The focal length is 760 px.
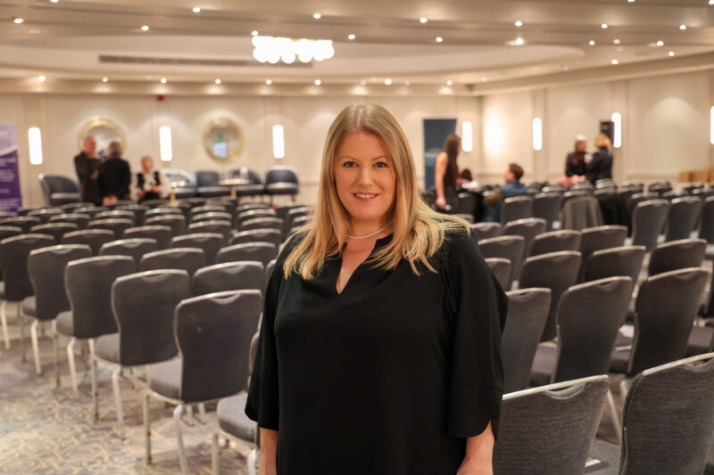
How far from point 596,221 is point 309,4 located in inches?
178

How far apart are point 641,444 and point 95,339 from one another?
4.34 m

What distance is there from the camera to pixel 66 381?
5.90 m

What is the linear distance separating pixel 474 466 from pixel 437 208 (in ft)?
26.1

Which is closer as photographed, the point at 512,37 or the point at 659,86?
the point at 512,37

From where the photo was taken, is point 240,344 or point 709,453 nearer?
point 709,453

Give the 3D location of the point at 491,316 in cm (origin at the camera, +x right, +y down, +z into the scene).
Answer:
(31, 18, 175)

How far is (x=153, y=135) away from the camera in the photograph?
19.7 meters

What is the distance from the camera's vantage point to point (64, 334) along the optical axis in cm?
549

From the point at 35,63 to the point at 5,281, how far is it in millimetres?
10820

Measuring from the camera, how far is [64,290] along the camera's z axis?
19.6 ft

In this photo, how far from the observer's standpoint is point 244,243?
6.76m

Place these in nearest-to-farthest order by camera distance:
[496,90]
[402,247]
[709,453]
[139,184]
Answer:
[402,247]
[709,453]
[139,184]
[496,90]

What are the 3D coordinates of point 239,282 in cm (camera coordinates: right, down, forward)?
(-78, 30, 505)

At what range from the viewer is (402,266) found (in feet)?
5.83

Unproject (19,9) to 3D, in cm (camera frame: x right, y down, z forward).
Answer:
(-410, -277, 926)

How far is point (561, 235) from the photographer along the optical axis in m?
6.05

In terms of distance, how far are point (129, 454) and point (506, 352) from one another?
2.31 m

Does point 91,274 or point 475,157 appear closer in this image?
point 91,274

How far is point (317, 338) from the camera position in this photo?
1.78 meters

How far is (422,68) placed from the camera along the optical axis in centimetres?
1905

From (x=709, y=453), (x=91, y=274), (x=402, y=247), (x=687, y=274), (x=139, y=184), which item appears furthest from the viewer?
(x=139, y=184)

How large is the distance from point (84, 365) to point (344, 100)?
15.8 m
